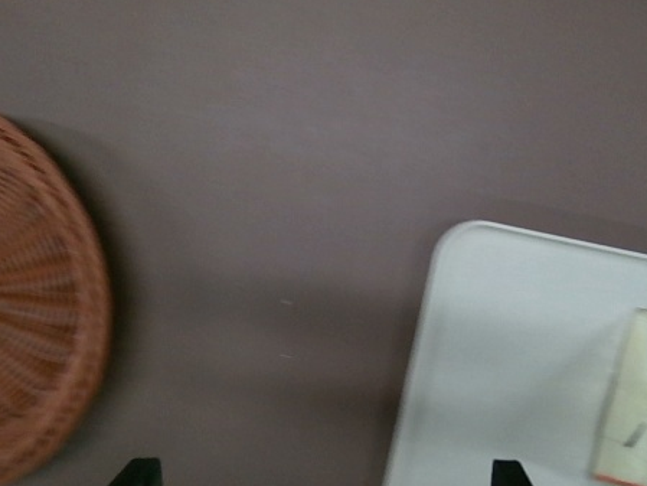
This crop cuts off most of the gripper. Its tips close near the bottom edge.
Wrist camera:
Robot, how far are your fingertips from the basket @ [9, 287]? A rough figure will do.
37cm.
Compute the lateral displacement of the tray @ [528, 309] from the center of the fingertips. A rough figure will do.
Right: 13cm.
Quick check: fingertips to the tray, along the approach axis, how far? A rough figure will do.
27cm.
